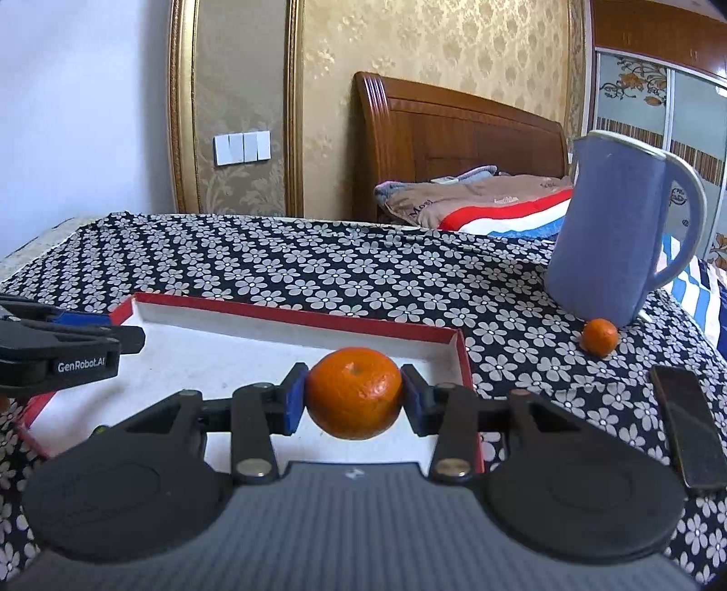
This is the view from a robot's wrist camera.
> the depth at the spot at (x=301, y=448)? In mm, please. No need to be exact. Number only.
209
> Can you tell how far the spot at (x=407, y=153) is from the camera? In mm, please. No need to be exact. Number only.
1180
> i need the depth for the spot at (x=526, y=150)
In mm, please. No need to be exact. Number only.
1649
